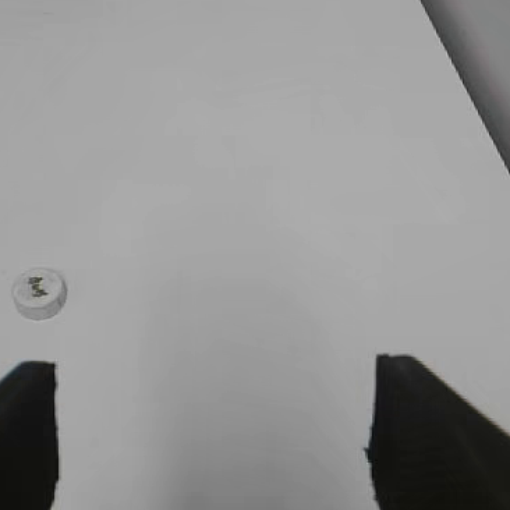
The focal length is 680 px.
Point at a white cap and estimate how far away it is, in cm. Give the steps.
Location: (41, 290)
Opposite edges: (13, 294), (66, 294)
Apparent size = 66 - 13 = 53 px
True size ≈ 3.0 cm
Depth = focal length × true size / apparent size = 680 × 3.0 / 53 = 38.5 cm
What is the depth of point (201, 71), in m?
0.536
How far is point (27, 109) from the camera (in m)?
0.502
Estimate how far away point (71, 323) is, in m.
0.400
